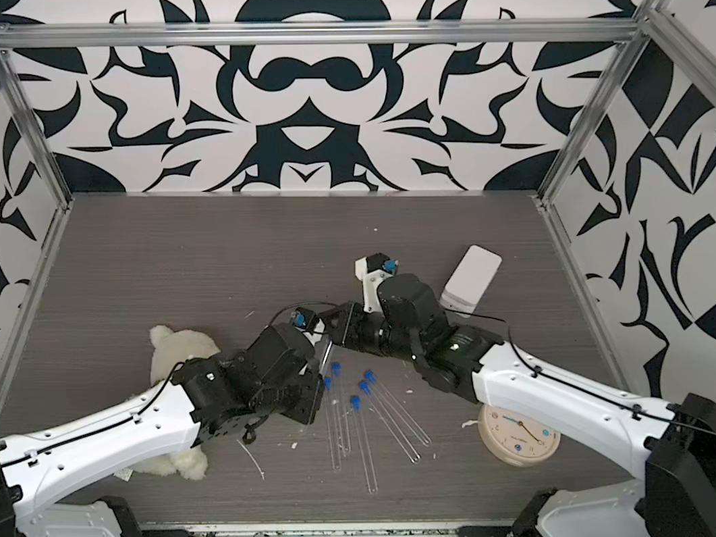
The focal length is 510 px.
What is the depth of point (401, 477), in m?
0.832
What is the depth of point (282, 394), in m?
0.652
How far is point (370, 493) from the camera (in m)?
0.811
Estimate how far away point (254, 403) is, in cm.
60.4
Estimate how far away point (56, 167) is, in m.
1.193
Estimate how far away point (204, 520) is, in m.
0.792
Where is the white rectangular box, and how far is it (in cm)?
(476, 269), 103.6 cm
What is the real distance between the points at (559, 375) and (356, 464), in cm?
41.9
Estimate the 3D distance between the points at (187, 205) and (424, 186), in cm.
58.5
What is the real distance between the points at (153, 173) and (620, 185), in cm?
100.7
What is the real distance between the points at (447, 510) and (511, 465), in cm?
13.0
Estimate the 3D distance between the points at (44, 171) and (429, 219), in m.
0.907
